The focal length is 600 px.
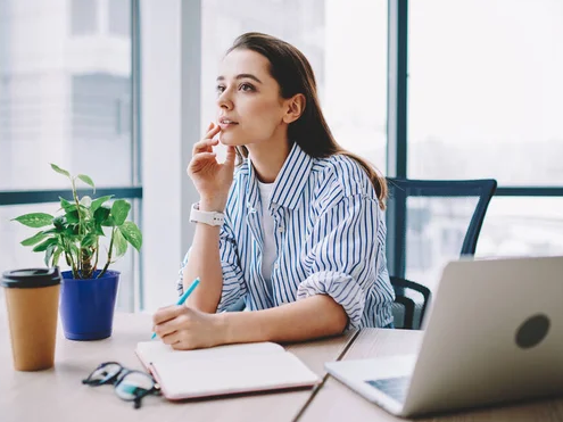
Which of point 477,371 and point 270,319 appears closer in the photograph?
point 477,371

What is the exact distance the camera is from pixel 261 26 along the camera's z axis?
3009mm

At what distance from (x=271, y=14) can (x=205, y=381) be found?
2466 mm

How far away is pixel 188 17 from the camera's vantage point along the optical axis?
8.55 ft

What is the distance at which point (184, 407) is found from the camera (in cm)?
80

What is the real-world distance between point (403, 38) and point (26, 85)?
1.72 m

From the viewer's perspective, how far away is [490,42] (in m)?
2.83

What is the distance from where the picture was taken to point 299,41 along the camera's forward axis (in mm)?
3028

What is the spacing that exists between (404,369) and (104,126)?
2058 millimetres

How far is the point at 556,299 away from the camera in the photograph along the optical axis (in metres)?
0.75

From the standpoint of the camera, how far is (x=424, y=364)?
0.72m

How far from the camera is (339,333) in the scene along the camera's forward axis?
1201 mm

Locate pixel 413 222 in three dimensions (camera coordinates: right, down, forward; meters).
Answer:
(0.41, 0.04, 1.88)

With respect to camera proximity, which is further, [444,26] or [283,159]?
[444,26]

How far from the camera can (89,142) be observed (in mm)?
2569

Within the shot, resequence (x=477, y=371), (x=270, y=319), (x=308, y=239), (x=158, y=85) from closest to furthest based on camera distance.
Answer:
(x=477, y=371), (x=270, y=319), (x=308, y=239), (x=158, y=85)

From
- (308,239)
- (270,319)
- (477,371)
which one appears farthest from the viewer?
(308,239)

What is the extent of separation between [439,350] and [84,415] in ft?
1.52

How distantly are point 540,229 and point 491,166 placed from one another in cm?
36

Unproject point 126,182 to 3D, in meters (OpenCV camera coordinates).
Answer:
(-0.72, -0.13, 2.79)

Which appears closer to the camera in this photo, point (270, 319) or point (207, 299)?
point (270, 319)

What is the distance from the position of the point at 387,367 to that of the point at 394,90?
2176mm

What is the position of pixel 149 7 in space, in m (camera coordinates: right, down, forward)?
(-0.59, -0.90, 2.66)
